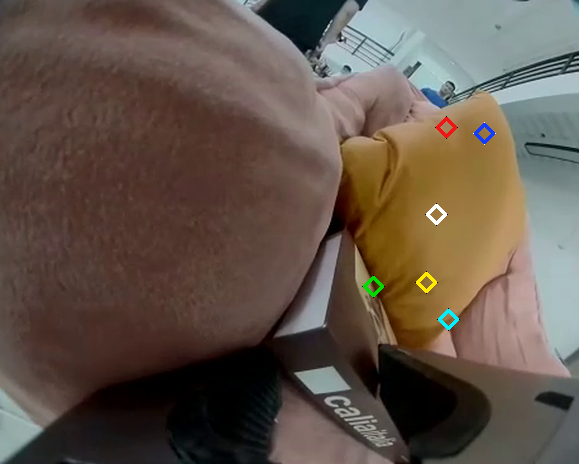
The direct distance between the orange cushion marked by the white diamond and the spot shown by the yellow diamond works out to 0.091 meters.
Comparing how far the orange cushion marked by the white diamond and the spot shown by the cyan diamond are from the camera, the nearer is the orange cushion marked by the white diamond.
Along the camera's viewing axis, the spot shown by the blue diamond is 0.201 meters out.
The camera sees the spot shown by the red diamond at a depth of 0.192 meters.
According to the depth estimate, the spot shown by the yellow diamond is 0.201 meters from the camera.
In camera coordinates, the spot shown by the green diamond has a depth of 0.223 meters.
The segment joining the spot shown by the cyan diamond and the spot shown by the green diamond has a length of 0.166 meters.
